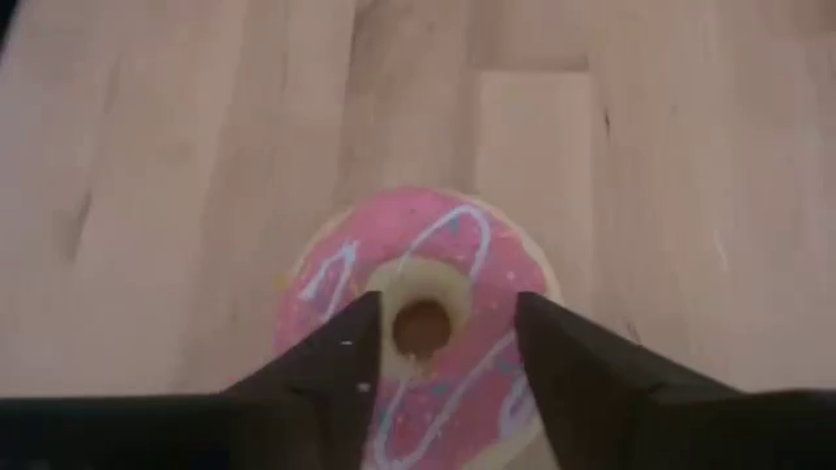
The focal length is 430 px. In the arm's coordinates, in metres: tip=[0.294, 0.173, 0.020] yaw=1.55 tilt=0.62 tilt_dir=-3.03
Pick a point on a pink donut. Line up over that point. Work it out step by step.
Pink donut: pixel (417, 319)
Going straight down, the gripper lands at: (456, 312)
Gap right in the picture: about -0.011 m
Gap up in the picture: about -0.001 m
Picture right, in the arm's axes = (cos(yaw), sin(yaw)) = (cos(1.55), sin(1.55)) = (0.021, 1.000)
Picture up, in the arm's axes = (-sin(yaw), cos(yaw)) = (-1.000, 0.021)
Move = gap right * picture right + gap up * picture up = -0.011 * (0.021, 1.000) + (-0.001) * (-1.000, 0.021) = (0.001, -0.011) m
New position = tip + move = (0.294, 0.173) + (0.001, -0.011) = (0.295, 0.162) m
Length of the move = sqrt(0.001^2 + (-0.011)^2) = 0.011 m
Lined up before the move (within 0.02 m)? 0.011 < 0.02, so yes
